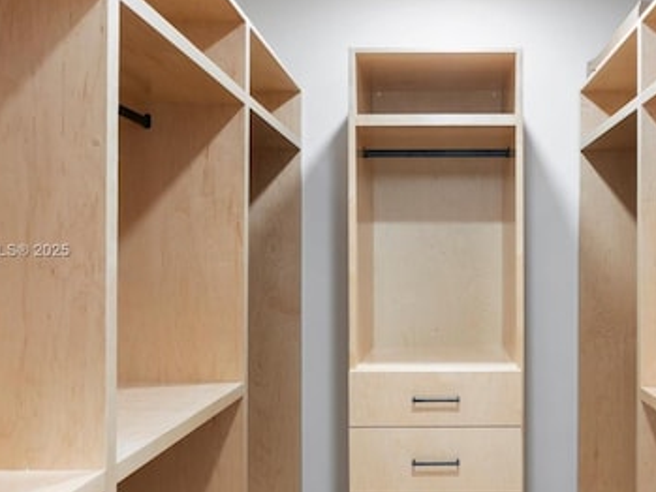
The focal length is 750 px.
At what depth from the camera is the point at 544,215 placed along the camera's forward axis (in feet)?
8.59

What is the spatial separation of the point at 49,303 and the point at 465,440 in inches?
51.0

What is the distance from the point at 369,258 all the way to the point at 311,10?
0.92 meters

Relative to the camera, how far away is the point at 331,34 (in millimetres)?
2722

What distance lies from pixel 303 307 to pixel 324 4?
3.58 ft

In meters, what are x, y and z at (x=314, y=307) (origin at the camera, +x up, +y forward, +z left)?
(-0.22, 2.71, 0.04)

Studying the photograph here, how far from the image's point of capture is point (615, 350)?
2.51m

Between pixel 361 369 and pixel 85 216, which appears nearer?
pixel 85 216

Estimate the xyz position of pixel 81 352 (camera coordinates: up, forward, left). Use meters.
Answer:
(-0.15, 1.14, 0.35)

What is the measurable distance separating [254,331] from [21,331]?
5.09 feet

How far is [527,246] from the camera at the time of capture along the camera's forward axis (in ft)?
8.58

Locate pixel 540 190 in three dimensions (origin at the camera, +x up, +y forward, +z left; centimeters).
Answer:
(20, 262, -76)

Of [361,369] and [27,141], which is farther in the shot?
[361,369]

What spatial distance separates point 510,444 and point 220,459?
79 centimetres

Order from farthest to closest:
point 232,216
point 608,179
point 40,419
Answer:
point 608,179 > point 232,216 > point 40,419

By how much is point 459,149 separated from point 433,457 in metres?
1.05

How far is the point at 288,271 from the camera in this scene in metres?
2.67

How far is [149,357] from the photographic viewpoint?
6.35 feet

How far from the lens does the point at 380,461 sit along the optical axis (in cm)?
210

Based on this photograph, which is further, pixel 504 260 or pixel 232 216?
pixel 504 260

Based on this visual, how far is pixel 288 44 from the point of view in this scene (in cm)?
274

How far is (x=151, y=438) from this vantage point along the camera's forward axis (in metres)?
1.33

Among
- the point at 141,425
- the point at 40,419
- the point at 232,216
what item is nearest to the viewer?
the point at 40,419
